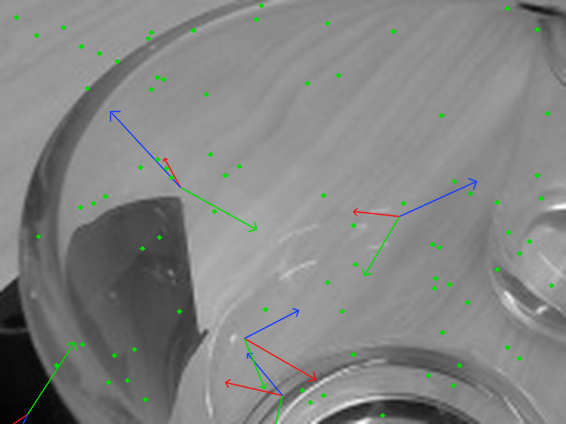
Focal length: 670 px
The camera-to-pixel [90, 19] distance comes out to 12.6 inches.
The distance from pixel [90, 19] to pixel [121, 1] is 0.8 inches.
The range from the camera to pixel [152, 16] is 12.7 inches.
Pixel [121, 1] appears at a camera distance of 13.1 inches.
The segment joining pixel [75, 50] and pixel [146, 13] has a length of 1.6 inches.
